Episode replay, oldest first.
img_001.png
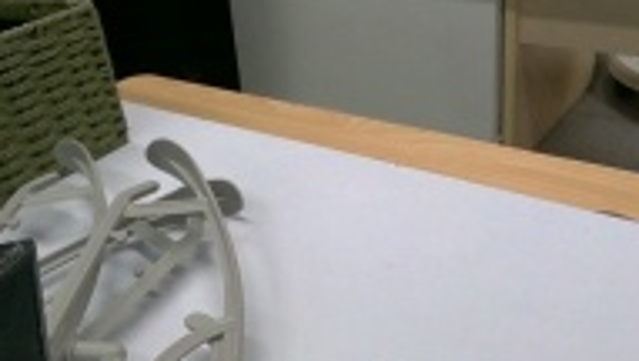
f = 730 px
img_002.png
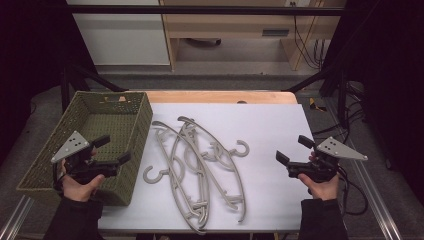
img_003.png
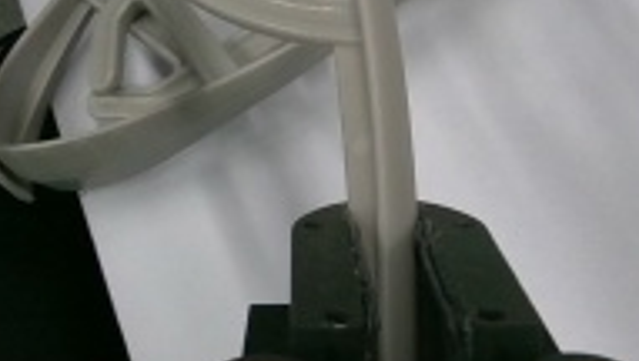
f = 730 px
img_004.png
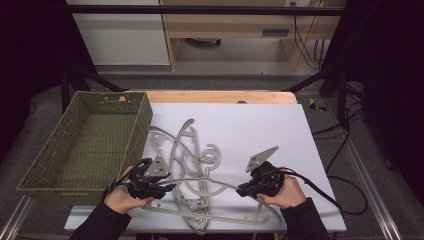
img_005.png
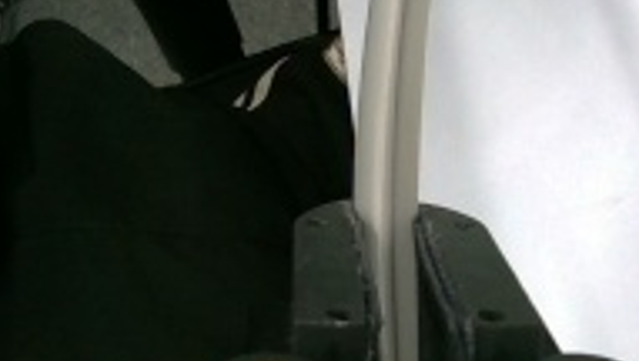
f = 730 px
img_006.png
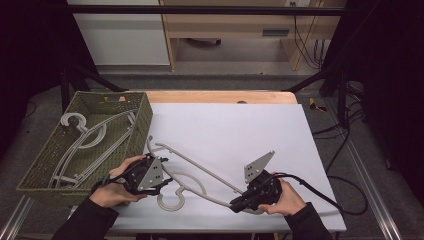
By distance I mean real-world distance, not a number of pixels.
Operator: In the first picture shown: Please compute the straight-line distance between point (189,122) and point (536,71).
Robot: Around 1227 mm.
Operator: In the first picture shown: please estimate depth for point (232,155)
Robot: About 578 mm.
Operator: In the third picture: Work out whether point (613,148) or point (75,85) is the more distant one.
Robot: Farther: point (75,85)
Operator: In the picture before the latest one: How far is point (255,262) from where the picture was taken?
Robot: It's 287 mm away.
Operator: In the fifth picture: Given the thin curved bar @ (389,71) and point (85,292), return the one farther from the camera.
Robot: Point (85,292) is more distant.
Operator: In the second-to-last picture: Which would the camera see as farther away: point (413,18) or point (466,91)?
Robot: Farther: point (466,91)
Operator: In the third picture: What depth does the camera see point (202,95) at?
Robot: Somewhere near 205 mm.
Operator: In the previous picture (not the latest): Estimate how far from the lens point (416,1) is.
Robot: Roughly 99 mm.
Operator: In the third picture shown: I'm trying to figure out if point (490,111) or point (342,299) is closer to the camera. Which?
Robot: Should be point (342,299).
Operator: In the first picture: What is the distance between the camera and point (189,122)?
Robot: 645 mm, roughly.
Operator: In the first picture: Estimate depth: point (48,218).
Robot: I'd say 518 mm.
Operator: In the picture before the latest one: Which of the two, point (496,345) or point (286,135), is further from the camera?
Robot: It would be point (286,135).
